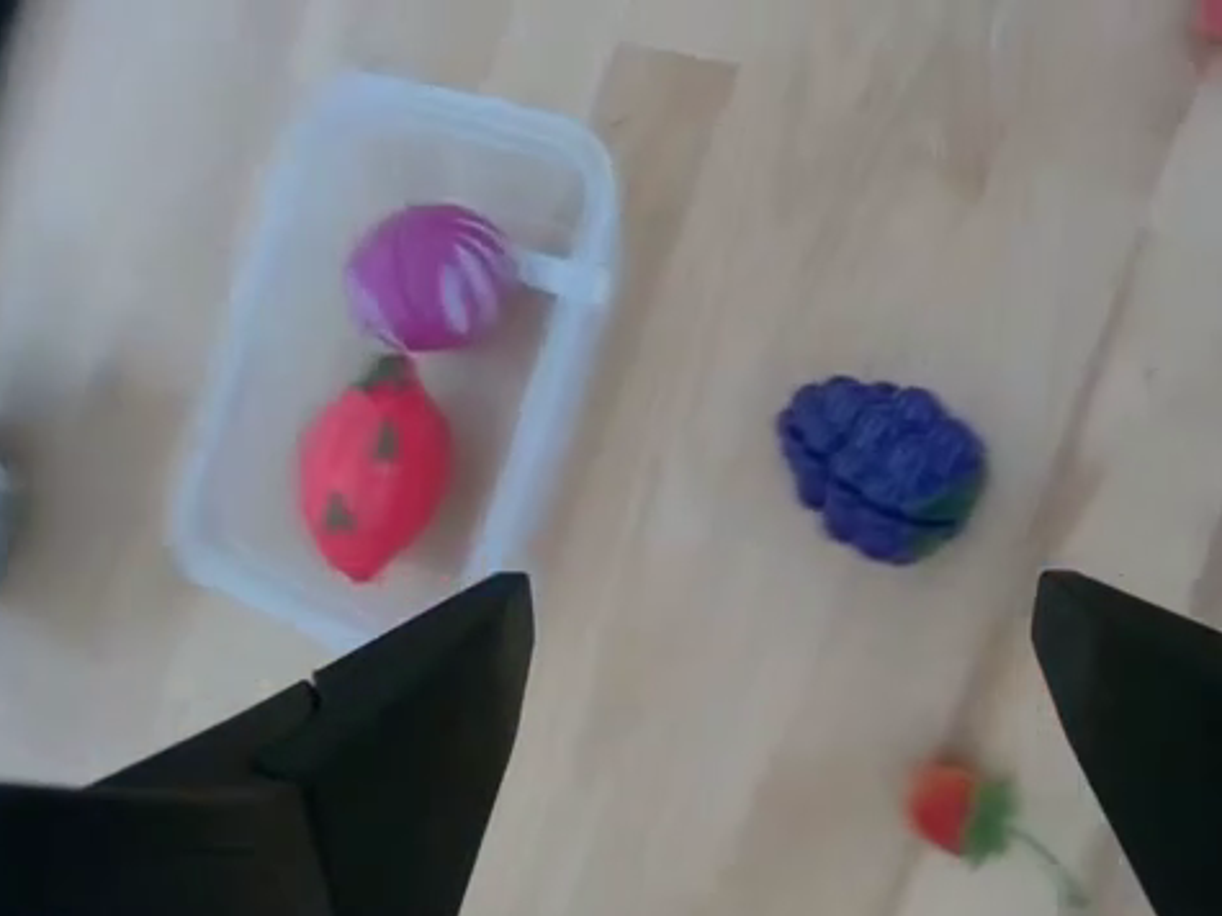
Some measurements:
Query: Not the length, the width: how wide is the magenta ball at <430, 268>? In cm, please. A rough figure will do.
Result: 5 centimeters.
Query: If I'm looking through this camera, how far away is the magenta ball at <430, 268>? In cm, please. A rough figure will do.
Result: 26 centimeters.
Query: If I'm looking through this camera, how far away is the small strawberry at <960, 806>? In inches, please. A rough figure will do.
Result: 9 inches.
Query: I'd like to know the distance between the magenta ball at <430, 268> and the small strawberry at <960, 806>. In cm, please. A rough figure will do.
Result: 22 centimeters.
